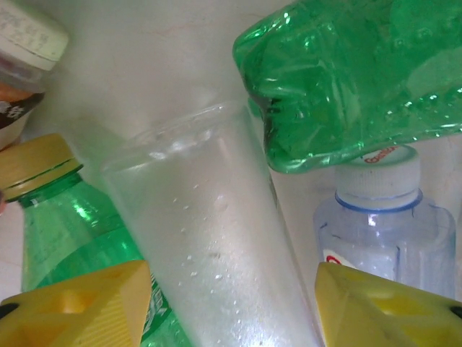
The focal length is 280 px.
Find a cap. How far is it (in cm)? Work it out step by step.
Location: (34, 163)
Opposite edges: (24, 142), (44, 185)
Apparent size = √((44 - 24)² + (185 - 142)²) = 47 px
Physical size ≈ 1.8 cm
Distance = focal length · physical size / apparent size = 280 · 1.8 / 47 = 10.7 cm
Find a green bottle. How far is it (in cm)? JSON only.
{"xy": [76, 233], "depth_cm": 11.5}
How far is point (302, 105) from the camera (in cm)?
8.7
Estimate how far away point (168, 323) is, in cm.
12.8
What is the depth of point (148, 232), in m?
0.10
